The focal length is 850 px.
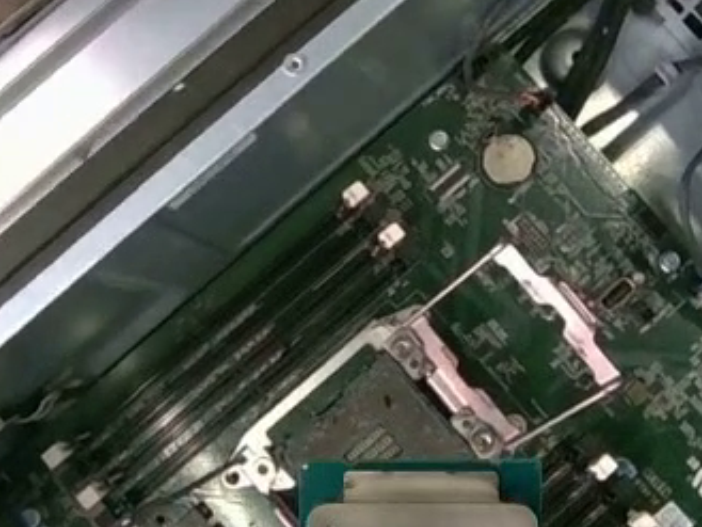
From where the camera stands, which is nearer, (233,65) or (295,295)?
(233,65)

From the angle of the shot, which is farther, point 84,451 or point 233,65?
point 84,451

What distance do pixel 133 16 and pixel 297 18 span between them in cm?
20.6

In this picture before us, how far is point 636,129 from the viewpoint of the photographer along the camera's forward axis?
1.124 ft

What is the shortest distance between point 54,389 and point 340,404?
0.106 metres

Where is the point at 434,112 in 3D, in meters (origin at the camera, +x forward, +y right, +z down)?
(0.333, 0.033, -0.060)

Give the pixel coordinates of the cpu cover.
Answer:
[543, 312]

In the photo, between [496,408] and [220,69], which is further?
[496,408]

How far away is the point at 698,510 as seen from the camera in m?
0.316

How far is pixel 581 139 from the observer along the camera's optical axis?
329 millimetres

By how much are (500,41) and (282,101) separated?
185 mm

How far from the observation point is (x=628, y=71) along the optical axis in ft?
1.139

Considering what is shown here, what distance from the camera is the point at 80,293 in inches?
9.36

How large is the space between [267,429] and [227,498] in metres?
0.030

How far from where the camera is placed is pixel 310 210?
1.080 feet

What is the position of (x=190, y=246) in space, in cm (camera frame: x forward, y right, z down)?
(27.6, -5.2, -0.6)

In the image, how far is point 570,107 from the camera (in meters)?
0.340

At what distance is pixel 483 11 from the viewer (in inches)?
11.37
